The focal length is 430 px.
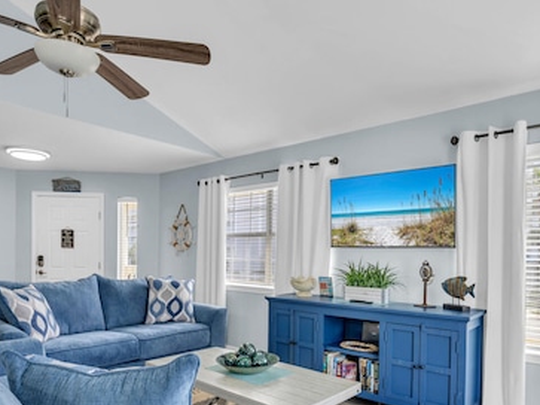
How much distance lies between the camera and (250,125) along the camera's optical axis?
4.42 meters

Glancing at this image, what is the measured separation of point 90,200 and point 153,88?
2528 mm

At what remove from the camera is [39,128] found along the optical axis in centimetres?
415

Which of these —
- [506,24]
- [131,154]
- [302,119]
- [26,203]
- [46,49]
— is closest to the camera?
[46,49]

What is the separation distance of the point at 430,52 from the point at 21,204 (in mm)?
5432

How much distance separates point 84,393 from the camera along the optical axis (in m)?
0.91

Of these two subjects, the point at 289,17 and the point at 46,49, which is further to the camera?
the point at 289,17

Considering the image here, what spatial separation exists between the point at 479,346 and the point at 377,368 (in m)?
0.75

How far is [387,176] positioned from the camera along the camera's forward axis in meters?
3.72

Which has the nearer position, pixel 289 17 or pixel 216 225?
pixel 289 17

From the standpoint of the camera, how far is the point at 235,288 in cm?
497

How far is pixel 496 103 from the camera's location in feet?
10.7

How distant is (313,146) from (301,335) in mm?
1893

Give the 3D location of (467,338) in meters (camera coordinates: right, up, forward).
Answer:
(1.32, -0.92, 2.75)

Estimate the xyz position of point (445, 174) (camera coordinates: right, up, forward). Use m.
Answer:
(1.37, 0.19, 3.39)

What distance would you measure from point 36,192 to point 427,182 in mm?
5094

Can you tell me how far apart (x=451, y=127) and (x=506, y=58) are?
673mm

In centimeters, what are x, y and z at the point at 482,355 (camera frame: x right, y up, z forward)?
(153, -111, 295)

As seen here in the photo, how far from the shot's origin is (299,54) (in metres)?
3.33

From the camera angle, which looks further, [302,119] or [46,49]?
[302,119]

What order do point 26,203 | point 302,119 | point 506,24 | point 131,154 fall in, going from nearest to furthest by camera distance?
point 506,24
point 302,119
point 131,154
point 26,203

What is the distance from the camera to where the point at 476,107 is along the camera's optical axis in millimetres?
3357

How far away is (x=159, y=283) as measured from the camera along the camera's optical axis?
419 cm
